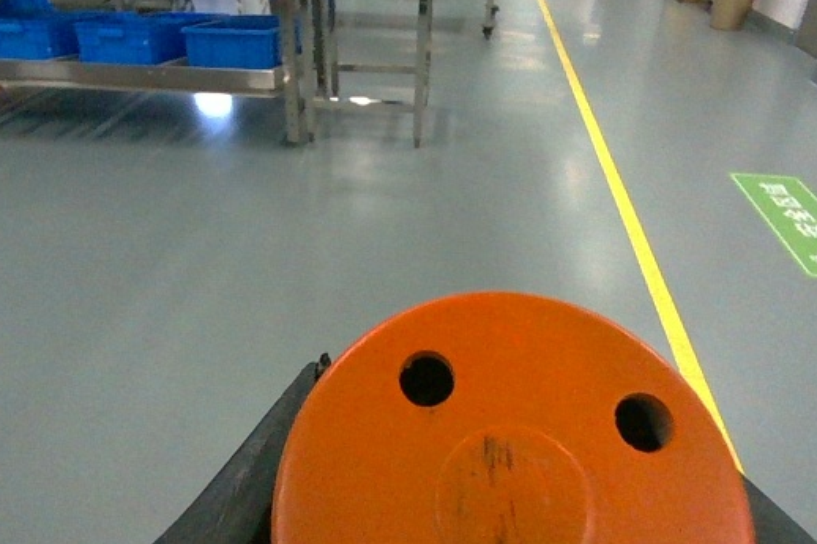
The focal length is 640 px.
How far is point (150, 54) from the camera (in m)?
2.518
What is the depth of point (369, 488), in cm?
6.5
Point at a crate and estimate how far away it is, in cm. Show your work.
Position in the image: (232, 41)
Edge pixels: (186, 42), (279, 42)
Span in pixels = 279 − 186 = 93 px
Physical span ≈ 35.7 cm
Distance from the camera = focal length × physical span ÷ span in pixels = 640 × 35.7 ÷ 93 = 245.7 cm
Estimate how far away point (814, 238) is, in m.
2.156
